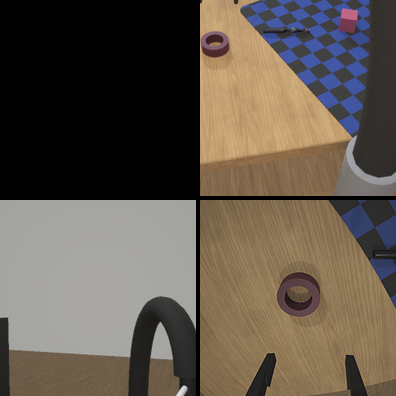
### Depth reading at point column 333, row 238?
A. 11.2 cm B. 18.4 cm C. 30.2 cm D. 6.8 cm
B

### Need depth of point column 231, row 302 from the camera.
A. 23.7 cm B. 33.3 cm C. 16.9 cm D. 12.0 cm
A

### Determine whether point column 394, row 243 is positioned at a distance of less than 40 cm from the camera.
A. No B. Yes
B

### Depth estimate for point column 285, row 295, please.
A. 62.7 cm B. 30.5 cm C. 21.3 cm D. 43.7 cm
C

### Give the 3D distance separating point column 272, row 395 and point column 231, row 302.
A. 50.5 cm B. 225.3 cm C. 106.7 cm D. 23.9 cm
D

